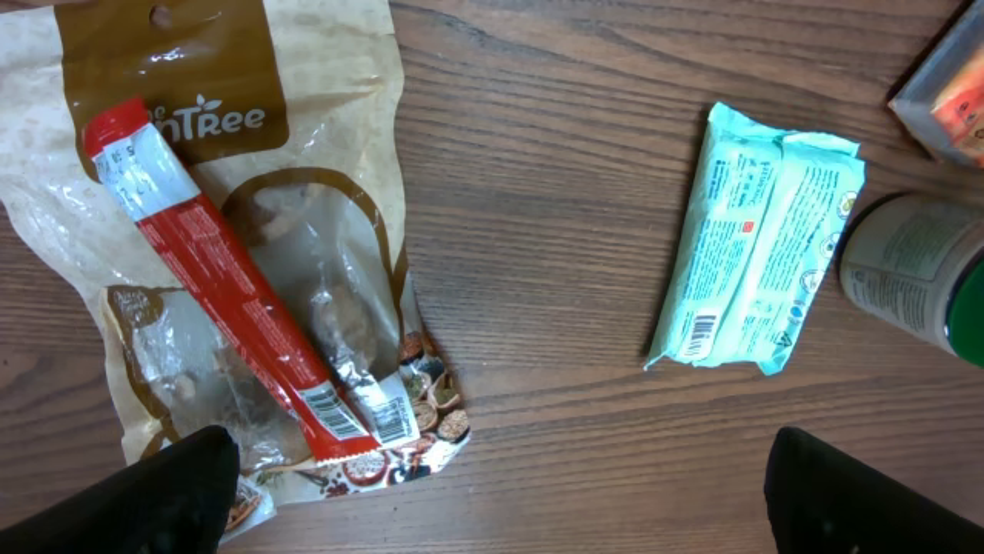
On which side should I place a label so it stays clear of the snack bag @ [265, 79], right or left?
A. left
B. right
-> B. right
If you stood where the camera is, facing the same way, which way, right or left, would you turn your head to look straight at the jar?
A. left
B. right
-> B. right
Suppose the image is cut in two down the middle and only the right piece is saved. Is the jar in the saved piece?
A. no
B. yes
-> B. yes
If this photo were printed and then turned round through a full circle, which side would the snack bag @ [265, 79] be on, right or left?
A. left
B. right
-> A. left
